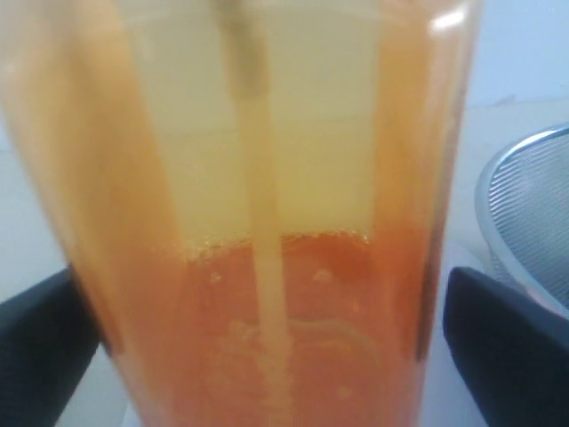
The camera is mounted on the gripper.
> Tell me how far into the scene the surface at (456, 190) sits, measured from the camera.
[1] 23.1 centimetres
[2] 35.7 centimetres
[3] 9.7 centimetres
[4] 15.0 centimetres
2
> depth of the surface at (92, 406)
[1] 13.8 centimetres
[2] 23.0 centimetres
2
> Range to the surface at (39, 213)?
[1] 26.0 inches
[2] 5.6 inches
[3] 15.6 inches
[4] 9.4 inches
3
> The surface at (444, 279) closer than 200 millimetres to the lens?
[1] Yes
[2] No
2
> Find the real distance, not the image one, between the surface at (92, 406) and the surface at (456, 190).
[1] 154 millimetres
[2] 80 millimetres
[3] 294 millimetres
3
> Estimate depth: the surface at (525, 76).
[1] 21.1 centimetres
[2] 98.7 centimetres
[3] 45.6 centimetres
3
